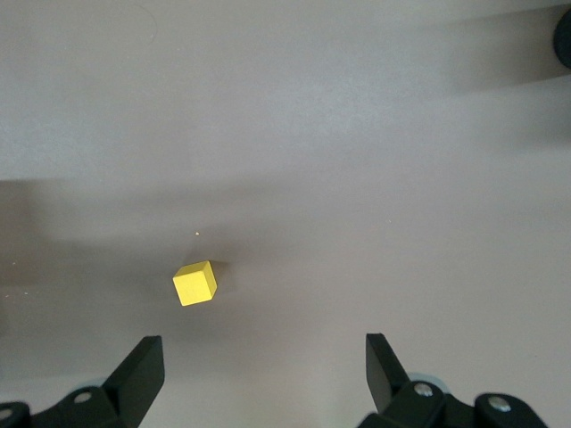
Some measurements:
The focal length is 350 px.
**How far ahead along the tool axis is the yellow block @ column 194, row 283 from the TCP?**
34.7 centimeters

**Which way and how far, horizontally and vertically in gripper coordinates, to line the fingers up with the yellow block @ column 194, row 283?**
left: 12.5 centimeters / down: 8.2 centimeters

